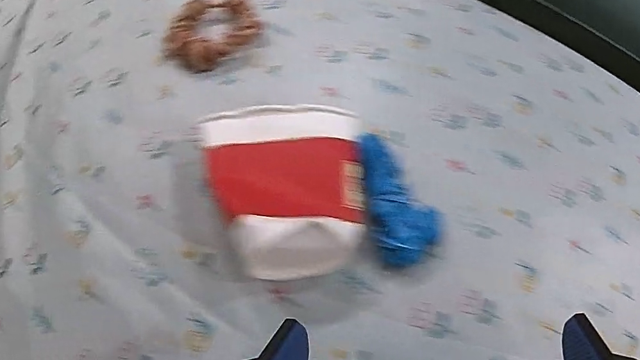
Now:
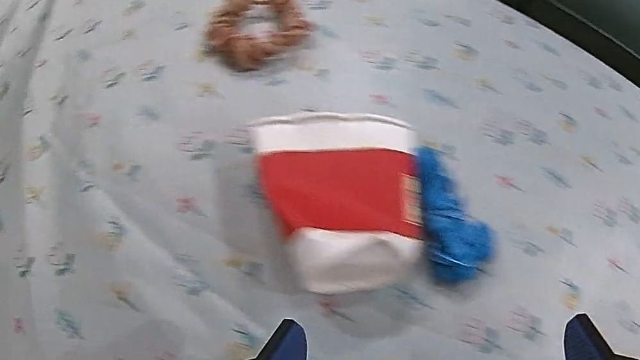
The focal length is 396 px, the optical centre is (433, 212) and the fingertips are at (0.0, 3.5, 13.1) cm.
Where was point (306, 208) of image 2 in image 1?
[248, 196]
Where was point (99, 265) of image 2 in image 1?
[68, 263]
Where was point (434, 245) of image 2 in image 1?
[378, 229]
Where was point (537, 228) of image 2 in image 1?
[489, 210]
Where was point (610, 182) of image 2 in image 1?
[569, 163]
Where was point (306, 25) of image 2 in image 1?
[259, 24]
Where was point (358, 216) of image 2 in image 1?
[297, 202]
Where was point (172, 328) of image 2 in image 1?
[134, 319]
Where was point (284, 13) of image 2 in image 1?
[239, 15]
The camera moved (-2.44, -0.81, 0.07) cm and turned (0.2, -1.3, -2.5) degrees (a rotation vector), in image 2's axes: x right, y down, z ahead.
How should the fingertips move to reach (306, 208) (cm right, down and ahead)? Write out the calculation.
In image 1: (248, 196)
Lens distortion: too large to triangulate
Estimated depth: about 16.8 cm
Right of the camera: about -5.6 cm
Down from the camera: about -0.2 cm
From the fingertips = (right, down, depth) - fingertips = (-5.6, -0.2, 16.8) - (0.0, 3.5, 13.1) = (-5.6, -3.7, 3.7) cm
Between the fingers? no
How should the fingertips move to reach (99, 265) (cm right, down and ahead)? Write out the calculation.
In image 1: (68, 263)
Lens distortion: too large to triangulate
Estimated depth: about 15.2 cm
Right of the camera: about -17.6 cm
Down from the camera: about 2.8 cm
From the fingertips = (right, down, depth) - fingertips = (-17.6, 2.8, 15.2) - (0.0, 3.5, 13.1) = (-17.6, -0.7, 2.1) cm
Between the fingers? no
